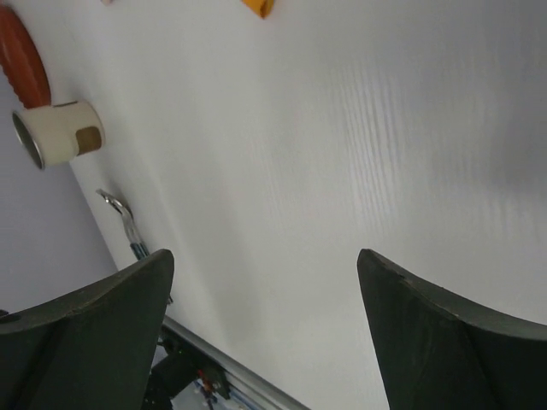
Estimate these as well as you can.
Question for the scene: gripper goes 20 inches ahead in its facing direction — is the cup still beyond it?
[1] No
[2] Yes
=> 1
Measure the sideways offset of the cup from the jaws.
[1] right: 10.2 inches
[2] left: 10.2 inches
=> 2
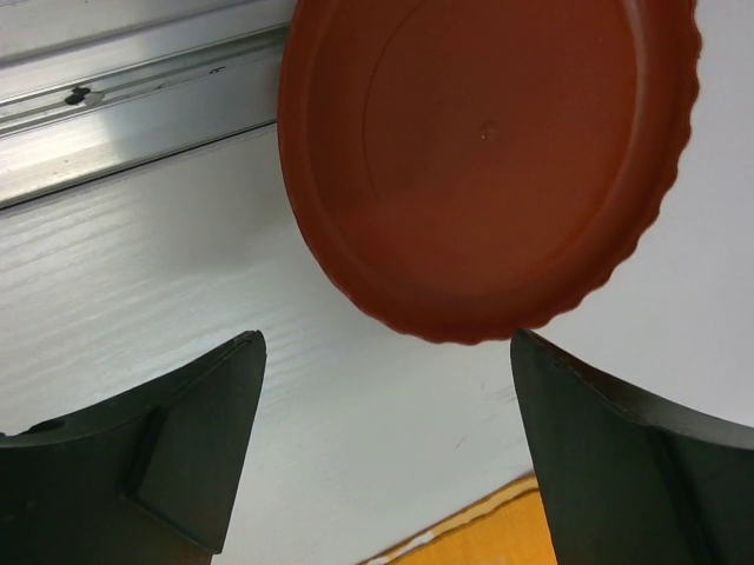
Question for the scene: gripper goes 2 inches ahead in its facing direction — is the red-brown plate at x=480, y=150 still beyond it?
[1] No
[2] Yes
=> 2
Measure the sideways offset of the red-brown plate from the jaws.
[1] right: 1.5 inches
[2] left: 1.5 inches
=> 1
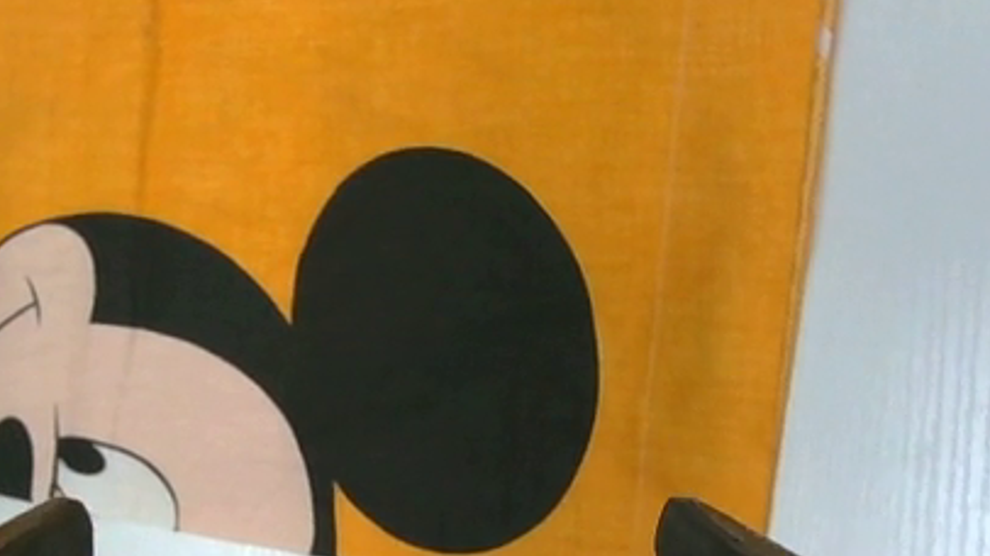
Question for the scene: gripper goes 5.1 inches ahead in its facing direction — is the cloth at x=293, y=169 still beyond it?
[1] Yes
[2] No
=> 1
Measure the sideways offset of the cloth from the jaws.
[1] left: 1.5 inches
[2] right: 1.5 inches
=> 1
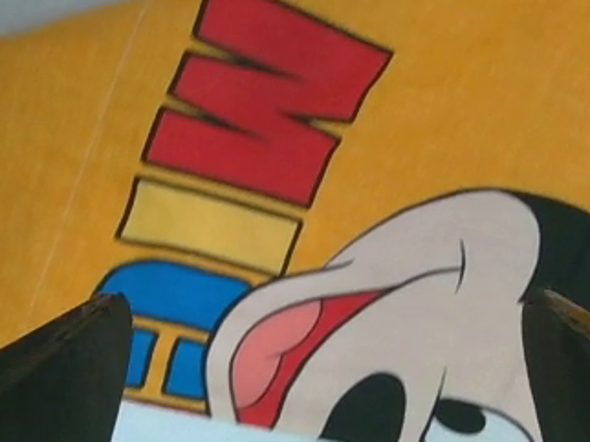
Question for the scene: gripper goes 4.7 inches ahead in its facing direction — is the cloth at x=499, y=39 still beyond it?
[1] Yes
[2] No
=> 1
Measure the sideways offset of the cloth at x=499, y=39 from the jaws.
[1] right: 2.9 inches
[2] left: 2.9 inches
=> 1
